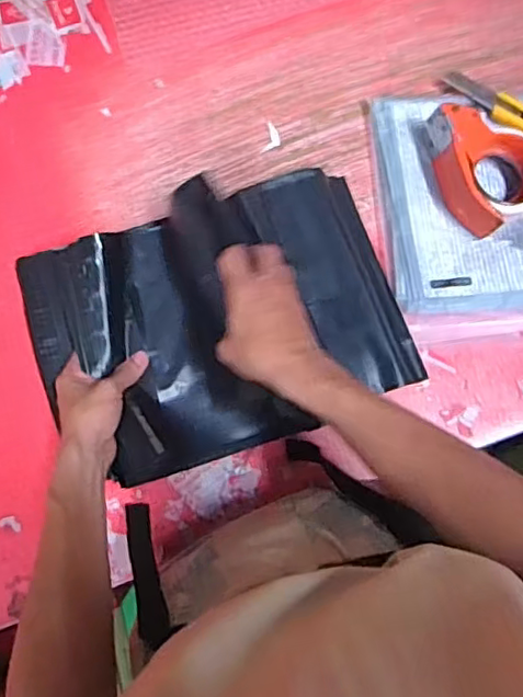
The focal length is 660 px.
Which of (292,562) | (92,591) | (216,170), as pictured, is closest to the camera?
(292,562)

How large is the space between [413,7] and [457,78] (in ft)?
0.374

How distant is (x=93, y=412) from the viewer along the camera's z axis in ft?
1.994

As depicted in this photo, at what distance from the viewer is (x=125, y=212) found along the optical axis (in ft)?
2.450

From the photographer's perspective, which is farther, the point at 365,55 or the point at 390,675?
the point at 365,55

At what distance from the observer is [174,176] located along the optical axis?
0.758m

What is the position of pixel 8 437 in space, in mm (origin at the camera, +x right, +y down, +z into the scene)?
(-272, 96, 697)

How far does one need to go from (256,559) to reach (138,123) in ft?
1.721

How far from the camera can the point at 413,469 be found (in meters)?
0.469

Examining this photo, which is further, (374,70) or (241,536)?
(374,70)

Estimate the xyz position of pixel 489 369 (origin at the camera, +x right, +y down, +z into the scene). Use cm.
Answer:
(25.1, 2.3, 75.5)

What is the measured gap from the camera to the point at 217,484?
70.8 centimetres

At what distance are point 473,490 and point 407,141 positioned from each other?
0.476 metres

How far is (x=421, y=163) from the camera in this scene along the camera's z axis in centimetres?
77.9

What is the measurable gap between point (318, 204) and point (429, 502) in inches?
15.16

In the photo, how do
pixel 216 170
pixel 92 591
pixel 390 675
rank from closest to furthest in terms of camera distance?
pixel 390 675
pixel 92 591
pixel 216 170

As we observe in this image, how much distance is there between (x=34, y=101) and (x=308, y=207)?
0.357 meters

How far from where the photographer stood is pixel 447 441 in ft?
1.573

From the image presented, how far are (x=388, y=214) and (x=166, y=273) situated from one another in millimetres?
267

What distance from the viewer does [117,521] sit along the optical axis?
2.278ft

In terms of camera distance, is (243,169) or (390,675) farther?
(243,169)

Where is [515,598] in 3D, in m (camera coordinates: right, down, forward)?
(0.121, 0.119, 0.330)

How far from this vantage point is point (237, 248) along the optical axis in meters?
0.603
